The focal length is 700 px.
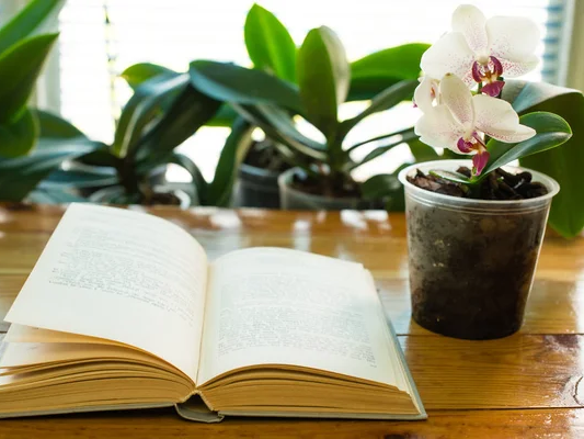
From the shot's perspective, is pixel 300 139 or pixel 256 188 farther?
pixel 256 188

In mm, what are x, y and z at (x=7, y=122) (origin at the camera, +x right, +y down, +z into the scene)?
(-493, -168, 1212)

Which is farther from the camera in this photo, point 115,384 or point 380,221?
point 380,221

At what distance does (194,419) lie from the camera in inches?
24.3

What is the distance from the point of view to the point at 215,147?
205 centimetres

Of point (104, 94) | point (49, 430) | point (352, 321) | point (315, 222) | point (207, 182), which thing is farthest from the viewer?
point (104, 94)

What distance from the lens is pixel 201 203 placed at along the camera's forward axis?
1.36m

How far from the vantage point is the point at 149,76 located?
1395 millimetres

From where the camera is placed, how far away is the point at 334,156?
130 centimetres

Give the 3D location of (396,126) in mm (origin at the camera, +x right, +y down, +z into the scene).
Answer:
(307, -273, 2083)

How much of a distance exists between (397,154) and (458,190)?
1.44 meters

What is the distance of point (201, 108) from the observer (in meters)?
1.30

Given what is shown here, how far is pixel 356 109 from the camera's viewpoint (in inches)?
88.1

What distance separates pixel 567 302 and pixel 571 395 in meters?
0.23

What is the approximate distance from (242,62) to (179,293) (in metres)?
1.21

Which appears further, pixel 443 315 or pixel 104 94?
pixel 104 94

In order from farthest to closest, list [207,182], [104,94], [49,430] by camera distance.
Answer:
[104,94]
[207,182]
[49,430]

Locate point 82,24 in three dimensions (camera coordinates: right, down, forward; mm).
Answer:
(-533, -496, 1787)

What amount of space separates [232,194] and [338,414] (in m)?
0.80

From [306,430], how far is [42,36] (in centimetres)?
77

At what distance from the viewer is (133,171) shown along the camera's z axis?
1.38 m

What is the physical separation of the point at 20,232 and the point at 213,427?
0.58 meters

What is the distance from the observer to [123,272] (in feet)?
2.32
